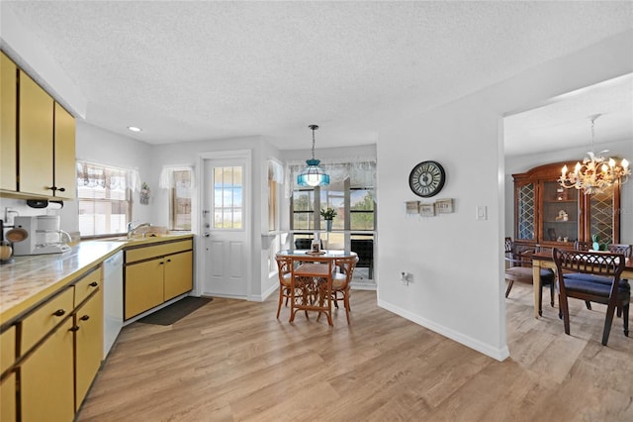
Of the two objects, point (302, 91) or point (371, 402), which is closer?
point (371, 402)

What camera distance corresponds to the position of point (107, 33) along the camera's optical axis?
1.67 m

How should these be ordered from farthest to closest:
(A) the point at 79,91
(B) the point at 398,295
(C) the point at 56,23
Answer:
1. (B) the point at 398,295
2. (A) the point at 79,91
3. (C) the point at 56,23

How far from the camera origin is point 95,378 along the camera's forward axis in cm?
201

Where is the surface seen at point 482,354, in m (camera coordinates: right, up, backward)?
(1.47, -1.27, -2.42)

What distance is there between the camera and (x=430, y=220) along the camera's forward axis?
2979mm

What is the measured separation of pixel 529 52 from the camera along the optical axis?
1.90 meters

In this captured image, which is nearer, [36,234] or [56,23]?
[56,23]

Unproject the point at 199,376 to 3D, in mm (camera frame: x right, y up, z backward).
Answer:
(-891, -1260, -2076)

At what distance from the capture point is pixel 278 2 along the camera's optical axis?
144 centimetres

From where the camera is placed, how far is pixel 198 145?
415 centimetres

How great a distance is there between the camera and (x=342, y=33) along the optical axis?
168 centimetres

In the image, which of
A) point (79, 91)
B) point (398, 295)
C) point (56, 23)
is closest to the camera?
point (56, 23)

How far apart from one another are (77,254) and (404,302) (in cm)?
328

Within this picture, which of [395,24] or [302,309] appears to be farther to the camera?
[302,309]

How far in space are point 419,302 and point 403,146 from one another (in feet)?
6.07

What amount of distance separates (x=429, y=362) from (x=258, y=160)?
3.13 meters

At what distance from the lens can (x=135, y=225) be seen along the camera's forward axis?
12.9ft

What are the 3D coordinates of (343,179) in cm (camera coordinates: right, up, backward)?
(45, 52, -455)

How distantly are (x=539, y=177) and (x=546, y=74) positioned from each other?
3.58m

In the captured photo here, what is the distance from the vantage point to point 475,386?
6.45 ft

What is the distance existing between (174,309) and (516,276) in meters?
4.54

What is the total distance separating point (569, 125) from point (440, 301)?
292 cm
